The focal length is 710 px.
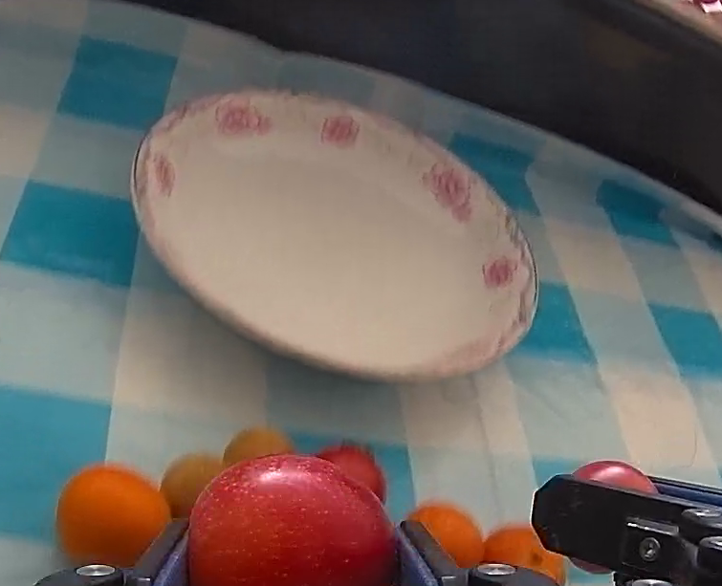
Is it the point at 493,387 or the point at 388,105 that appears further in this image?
the point at 388,105

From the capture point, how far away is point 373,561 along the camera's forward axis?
0.13 meters

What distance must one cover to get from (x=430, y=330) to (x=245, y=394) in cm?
9.0

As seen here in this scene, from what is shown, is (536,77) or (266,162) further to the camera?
(536,77)

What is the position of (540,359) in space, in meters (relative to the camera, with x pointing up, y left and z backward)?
(-0.031, -0.086, -0.334)

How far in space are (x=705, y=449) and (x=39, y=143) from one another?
364mm

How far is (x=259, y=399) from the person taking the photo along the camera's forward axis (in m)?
0.26

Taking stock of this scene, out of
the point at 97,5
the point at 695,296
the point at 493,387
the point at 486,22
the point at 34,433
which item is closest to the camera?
the point at 34,433

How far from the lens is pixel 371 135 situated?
37.9 cm

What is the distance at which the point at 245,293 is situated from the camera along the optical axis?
0.946ft

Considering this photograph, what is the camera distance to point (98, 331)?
0.845 ft

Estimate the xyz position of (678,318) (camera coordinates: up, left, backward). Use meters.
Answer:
(-0.011, -0.191, -0.400)

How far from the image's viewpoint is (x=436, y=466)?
27.1 cm

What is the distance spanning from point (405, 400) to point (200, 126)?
160mm

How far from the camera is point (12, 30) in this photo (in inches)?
13.45

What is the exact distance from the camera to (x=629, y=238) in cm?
44.3

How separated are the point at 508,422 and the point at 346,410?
74mm

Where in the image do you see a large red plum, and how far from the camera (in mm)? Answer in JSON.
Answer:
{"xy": [292, 554], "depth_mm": 123}
